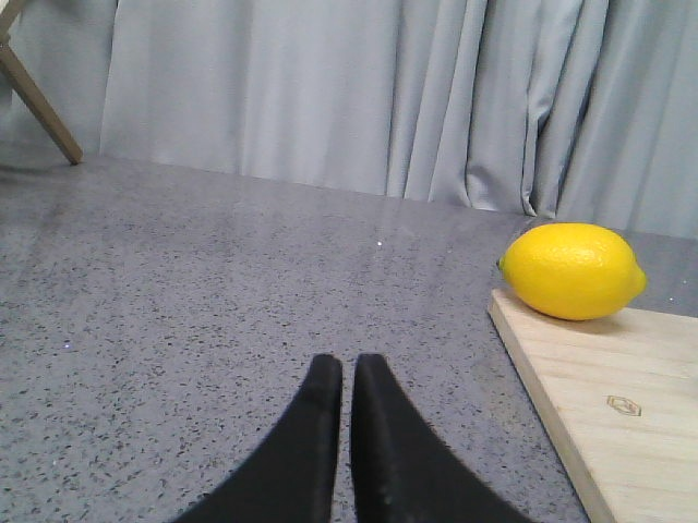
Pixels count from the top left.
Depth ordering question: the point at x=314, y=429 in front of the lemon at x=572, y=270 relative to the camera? Yes
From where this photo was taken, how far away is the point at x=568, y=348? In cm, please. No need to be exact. 34 centimeters
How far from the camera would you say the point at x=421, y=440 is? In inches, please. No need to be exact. 3 inches
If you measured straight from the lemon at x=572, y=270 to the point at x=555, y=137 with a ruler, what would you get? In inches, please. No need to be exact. 15 inches
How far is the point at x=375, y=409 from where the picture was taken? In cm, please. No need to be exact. 9 centimeters
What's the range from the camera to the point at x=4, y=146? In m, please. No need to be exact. 0.65 meters
